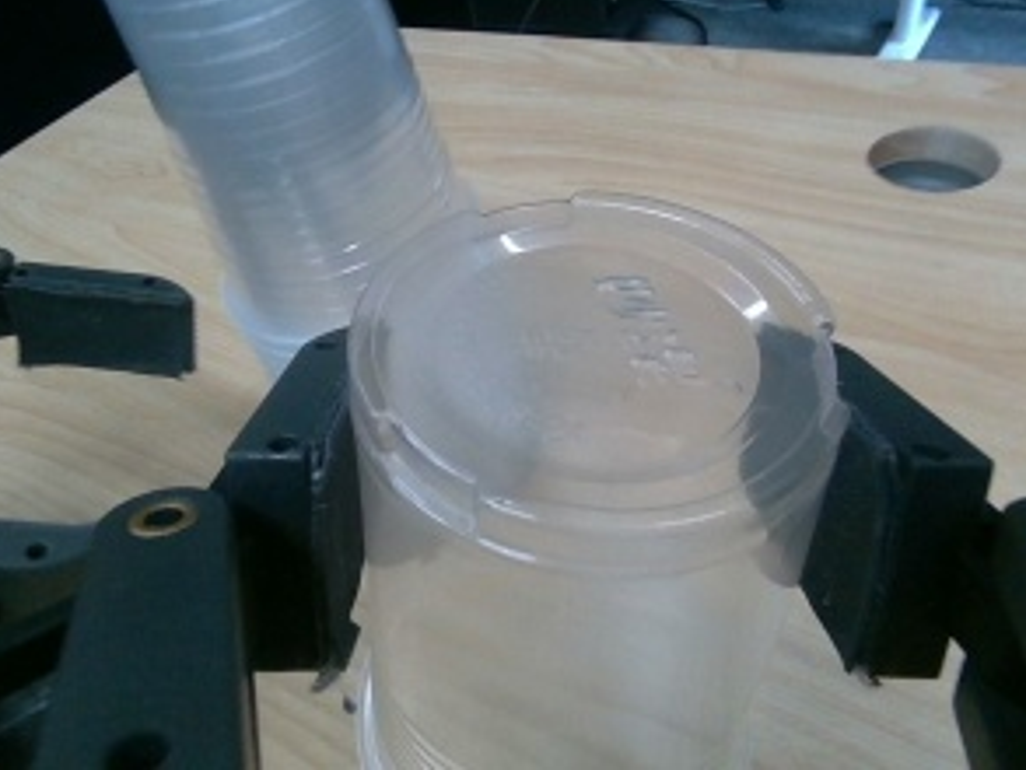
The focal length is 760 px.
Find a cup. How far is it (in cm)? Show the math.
Pixel: (600, 411)
Opposite edges: (362, 481), (824, 481)
Size in pixels = 824 - 362 = 462 px
True size ~ 4.8 cm
Depth = focal length * true size / size in pixels = 760 * 4.8 / 462 = 7.9 cm
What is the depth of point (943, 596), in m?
0.075
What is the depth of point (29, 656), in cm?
6.5
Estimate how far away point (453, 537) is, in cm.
7.5
